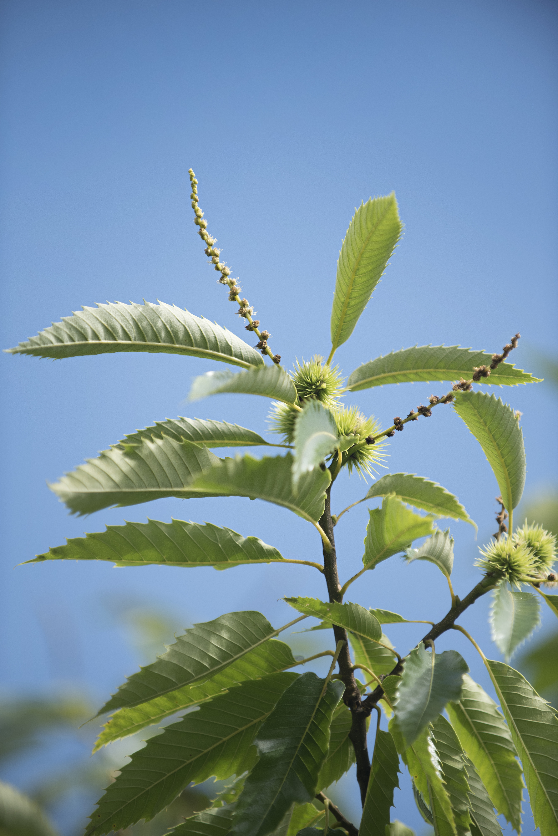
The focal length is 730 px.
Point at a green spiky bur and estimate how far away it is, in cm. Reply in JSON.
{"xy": [508, 562], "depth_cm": 42.9}
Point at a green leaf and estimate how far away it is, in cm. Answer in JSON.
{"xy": [140, 334], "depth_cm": 41.4}
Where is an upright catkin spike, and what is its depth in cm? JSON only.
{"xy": [226, 273], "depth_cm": 44.0}
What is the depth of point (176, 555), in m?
0.399
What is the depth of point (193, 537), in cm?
40.1
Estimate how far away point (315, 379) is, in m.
0.465
